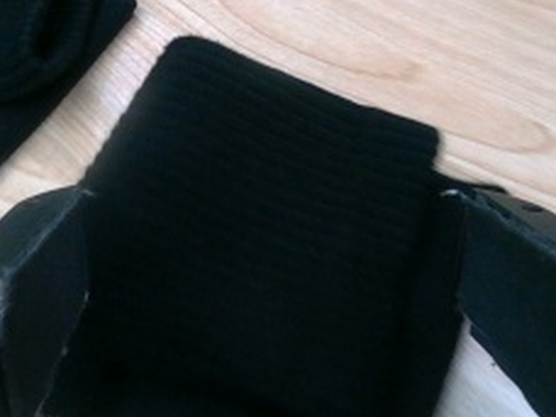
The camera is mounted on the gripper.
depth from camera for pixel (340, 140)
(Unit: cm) approximately 13.4 centimetres
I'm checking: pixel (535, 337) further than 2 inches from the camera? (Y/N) Y
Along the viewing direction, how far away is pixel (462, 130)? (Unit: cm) approximately 15.5 centimetres
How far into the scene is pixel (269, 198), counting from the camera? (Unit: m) approximately 0.121 metres
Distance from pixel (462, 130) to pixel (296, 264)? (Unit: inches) approximately 2.9 inches
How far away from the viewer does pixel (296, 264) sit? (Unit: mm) approximately 112 millimetres
